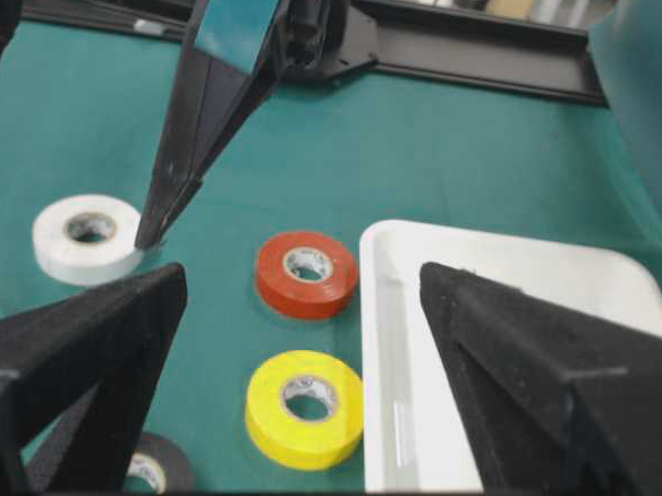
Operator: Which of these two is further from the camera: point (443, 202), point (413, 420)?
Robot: point (443, 202)
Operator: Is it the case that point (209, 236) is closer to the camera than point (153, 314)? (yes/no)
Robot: no
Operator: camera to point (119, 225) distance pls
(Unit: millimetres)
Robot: 512 mm
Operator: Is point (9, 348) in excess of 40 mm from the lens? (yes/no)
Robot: yes
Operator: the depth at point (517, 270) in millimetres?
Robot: 546 mm
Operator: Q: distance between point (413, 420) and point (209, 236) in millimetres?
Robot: 204 mm
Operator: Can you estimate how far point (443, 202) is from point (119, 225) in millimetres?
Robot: 272 mm
